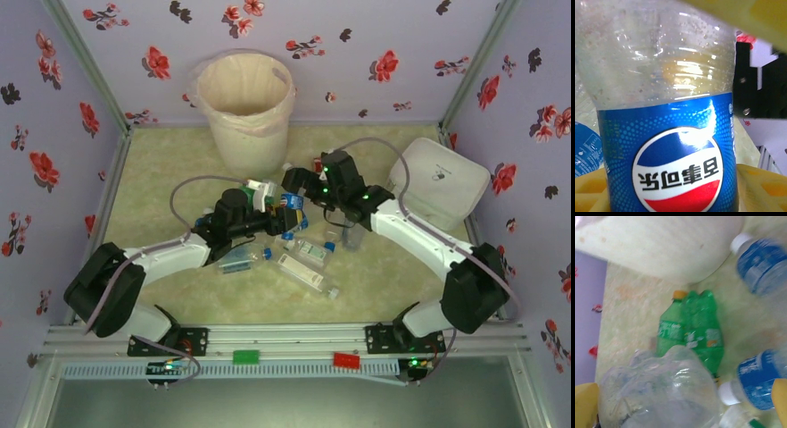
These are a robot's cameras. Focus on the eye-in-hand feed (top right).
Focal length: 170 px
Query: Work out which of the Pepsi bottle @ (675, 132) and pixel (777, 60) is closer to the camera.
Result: Pepsi bottle @ (675, 132)
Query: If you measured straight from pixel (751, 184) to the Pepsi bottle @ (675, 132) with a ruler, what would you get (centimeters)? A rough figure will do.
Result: 4
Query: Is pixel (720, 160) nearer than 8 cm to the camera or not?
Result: yes
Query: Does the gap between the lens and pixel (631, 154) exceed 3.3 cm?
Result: yes
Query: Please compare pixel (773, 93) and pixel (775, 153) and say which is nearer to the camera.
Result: pixel (773, 93)
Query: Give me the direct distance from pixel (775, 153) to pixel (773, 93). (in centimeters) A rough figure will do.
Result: 63
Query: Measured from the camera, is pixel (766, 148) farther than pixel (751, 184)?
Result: yes
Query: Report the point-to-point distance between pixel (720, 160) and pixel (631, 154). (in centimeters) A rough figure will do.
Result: 3
